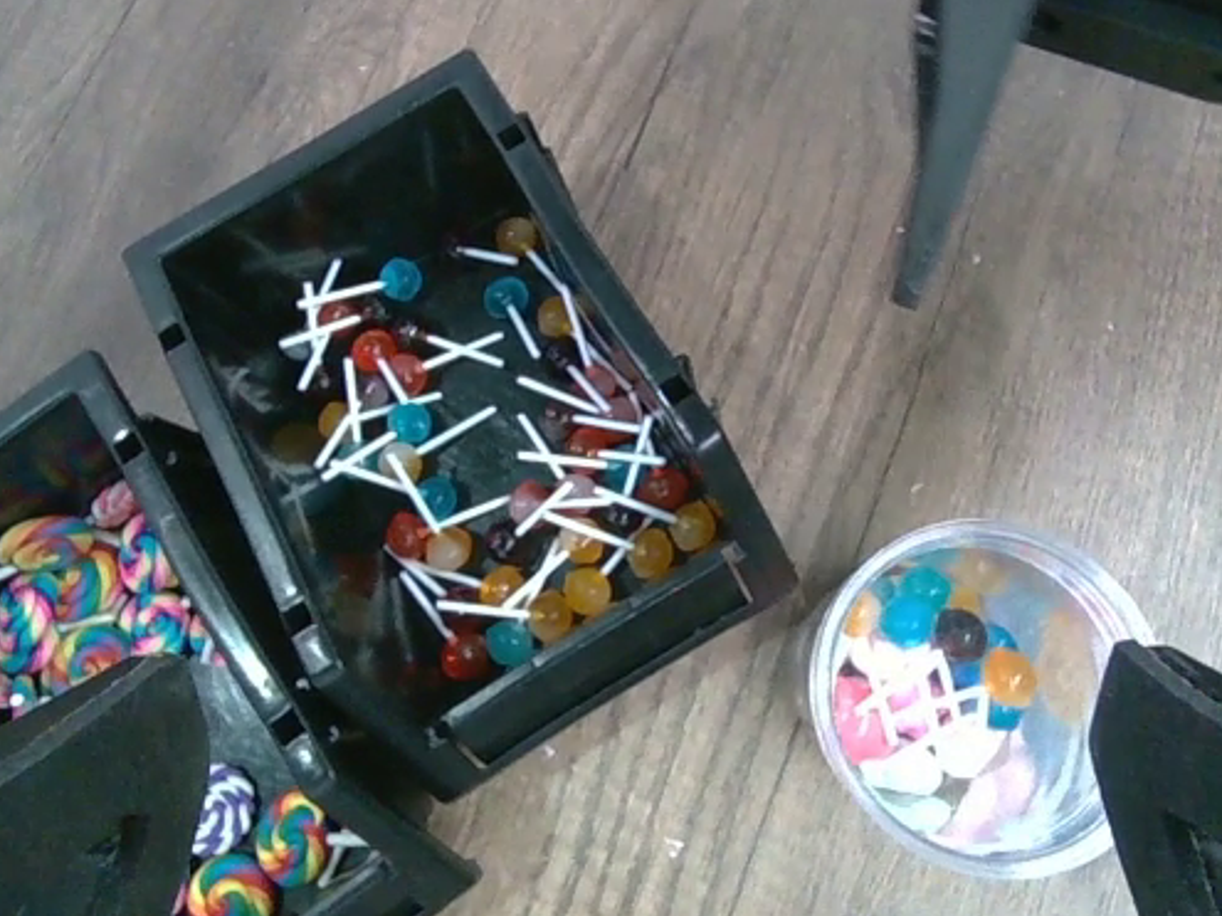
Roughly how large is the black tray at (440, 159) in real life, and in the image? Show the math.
Actual size ≈ 18.3 cm
Edges: (286, 158), (604, 701)
Size in the image = √((604 − 286)² + (701 − 158)²) = 629 px
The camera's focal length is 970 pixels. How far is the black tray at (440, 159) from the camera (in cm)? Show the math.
Depth = focal length × actual size ÷ size in the image = 970 × 18.3 ÷ 629 = 28.2 cm
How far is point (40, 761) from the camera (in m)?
0.07
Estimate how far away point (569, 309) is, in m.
0.33
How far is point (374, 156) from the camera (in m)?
0.29
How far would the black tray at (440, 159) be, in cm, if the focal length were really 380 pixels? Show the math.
Depth = focal length × actual size ÷ size in the image = 380 × 18.3 ÷ 629 = 11.1 cm
